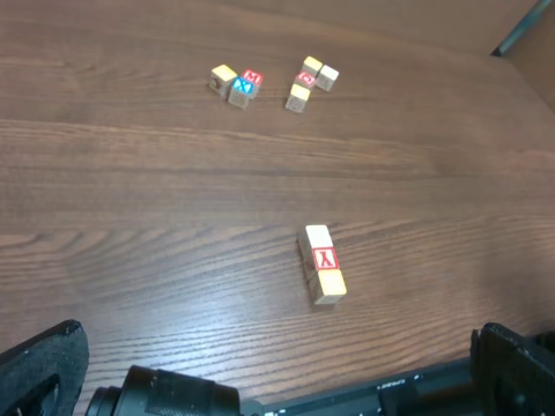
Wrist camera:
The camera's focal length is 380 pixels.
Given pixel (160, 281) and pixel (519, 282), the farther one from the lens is pixel (519, 282).
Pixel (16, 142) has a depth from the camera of 43.6 cm.
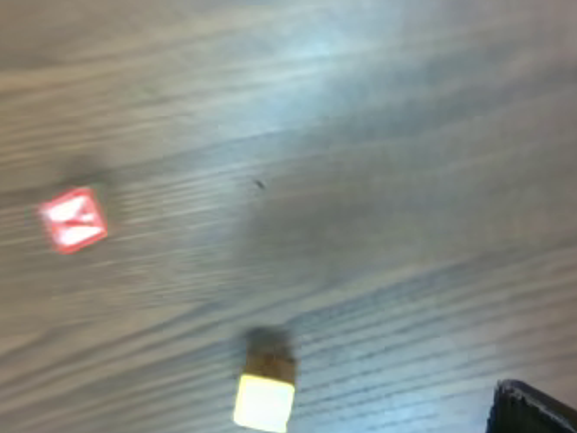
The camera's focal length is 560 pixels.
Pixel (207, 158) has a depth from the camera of 32.5 cm.
